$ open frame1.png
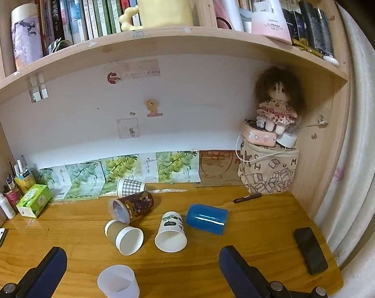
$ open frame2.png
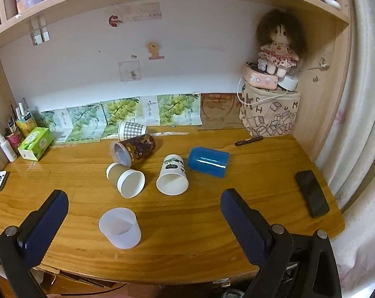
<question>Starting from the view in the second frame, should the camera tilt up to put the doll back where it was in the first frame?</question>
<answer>yes</answer>
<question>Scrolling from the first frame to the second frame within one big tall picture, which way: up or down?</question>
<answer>down</answer>
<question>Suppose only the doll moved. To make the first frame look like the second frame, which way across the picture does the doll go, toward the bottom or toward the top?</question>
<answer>toward the top</answer>
